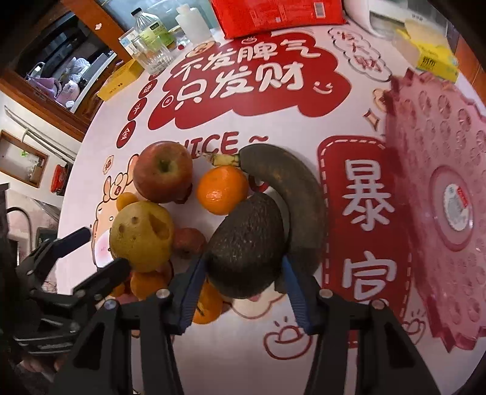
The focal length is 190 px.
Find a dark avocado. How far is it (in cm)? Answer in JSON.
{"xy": [247, 247], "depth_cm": 11.5}
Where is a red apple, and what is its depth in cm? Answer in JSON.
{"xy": [162, 172], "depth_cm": 15.8}
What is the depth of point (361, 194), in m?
0.144
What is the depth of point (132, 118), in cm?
29.2
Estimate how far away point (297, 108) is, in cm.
18.5
